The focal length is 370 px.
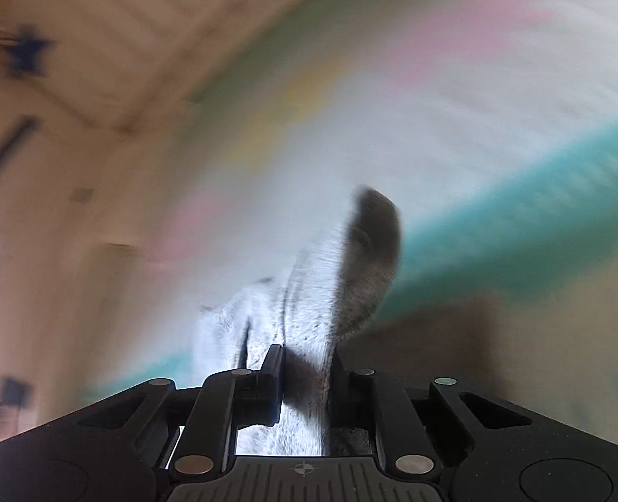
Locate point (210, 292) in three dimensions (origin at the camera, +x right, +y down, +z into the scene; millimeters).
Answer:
(-139, 58, 512)

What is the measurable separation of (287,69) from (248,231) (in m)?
0.480

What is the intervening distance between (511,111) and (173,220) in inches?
27.33

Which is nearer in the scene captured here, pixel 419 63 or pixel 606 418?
pixel 606 418

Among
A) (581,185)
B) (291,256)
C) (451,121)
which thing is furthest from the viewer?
(291,256)

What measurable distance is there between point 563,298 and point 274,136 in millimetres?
547

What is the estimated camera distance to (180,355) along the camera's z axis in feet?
1.581

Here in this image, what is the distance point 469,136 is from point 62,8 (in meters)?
1.419

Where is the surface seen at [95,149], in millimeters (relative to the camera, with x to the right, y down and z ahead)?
(-830, -413, 1254)

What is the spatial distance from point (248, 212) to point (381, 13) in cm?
49.1

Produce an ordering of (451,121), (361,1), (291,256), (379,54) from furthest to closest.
1. (361,1)
2. (379,54)
3. (291,256)
4. (451,121)

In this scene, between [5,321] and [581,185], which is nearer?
[581,185]

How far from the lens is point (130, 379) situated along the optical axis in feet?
1.831

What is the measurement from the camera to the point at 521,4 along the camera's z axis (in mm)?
367

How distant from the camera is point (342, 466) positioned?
0.058 metres

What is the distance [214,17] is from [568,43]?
1094mm

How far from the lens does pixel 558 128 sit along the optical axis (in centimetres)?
25.8

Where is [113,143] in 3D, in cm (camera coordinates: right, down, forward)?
(-78.5, -45.0, 131.7)

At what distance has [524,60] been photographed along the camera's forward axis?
0.324 meters

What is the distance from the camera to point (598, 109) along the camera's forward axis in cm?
23.1

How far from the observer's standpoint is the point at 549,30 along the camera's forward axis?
1.025 ft

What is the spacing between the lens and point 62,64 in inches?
42.40

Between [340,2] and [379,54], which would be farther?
[340,2]
